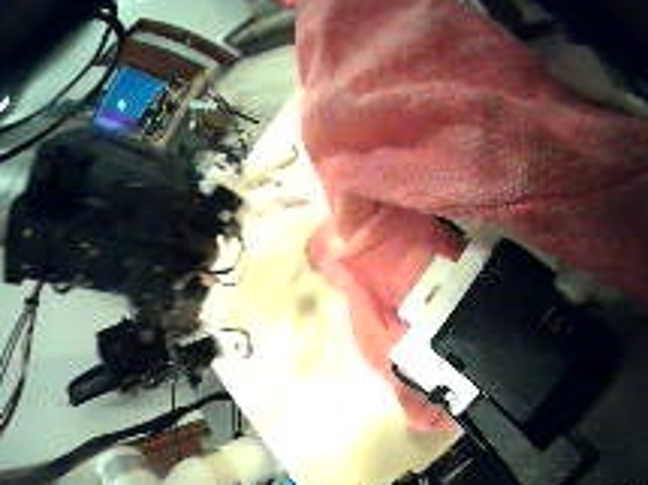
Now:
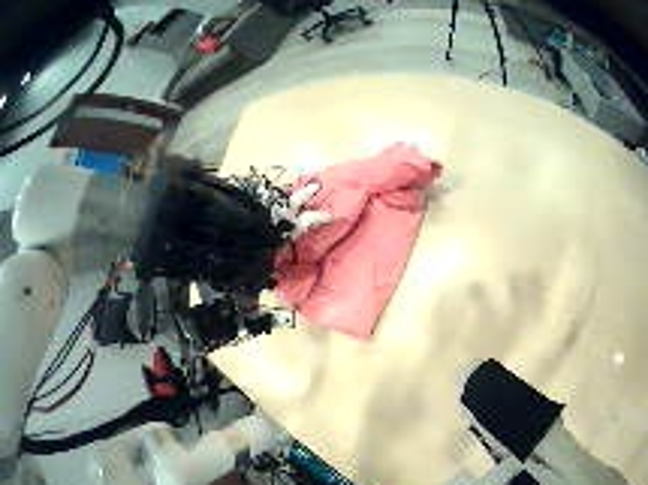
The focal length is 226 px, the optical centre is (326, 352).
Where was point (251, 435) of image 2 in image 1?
[241, 463]
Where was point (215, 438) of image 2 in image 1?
[200, 472]
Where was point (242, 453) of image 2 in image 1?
out of view
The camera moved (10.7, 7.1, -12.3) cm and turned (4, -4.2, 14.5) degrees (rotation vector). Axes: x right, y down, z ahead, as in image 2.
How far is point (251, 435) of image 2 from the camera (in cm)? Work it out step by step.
Same point in image 1: (241, 463)
Lens distortion: too large to triangulate
Depth by eye ≈ 46.5 cm
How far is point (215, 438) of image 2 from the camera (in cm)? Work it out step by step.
Same point in image 1: (200, 472)
Lens distortion: too large to triangulate
Depth by eye ≈ 41.4 cm
